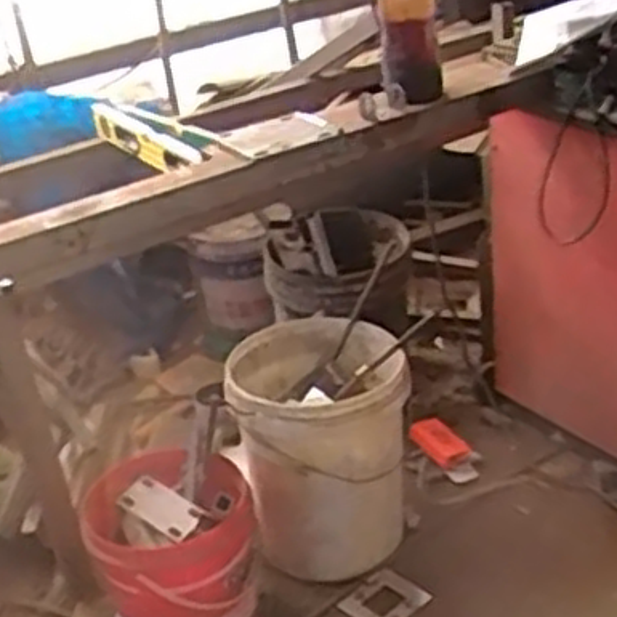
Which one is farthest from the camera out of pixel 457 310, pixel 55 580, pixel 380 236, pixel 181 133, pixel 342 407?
pixel 457 310

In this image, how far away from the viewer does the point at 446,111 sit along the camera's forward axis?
1792 mm

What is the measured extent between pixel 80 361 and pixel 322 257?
0.875 m

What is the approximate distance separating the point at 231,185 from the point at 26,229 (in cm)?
32.2

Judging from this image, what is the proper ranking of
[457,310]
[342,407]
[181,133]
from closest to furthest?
[342,407] < [181,133] < [457,310]

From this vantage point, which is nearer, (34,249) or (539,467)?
(34,249)

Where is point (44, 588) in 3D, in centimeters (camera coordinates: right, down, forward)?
(-50.9, 54.2, 195.5)

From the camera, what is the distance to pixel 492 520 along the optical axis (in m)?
2.111

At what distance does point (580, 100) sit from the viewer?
190.1 centimetres

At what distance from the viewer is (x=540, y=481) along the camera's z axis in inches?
86.06

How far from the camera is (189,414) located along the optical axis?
256.2cm

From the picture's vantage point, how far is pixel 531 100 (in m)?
2.031

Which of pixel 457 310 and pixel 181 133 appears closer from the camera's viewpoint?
pixel 181 133

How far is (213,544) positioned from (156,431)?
0.845m

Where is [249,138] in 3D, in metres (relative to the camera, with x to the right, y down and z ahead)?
(-0.097, -0.279, 1.716)

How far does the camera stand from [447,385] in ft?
8.624

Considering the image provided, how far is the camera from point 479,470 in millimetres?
2261

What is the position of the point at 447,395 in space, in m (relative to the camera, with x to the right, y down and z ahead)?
(0.361, 0.225, 2.614)

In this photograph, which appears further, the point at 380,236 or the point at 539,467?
the point at 380,236

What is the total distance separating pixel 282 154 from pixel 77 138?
42.78 inches

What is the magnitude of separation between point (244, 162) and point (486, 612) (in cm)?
92.2

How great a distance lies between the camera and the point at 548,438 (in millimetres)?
2363

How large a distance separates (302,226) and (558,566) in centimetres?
89.1
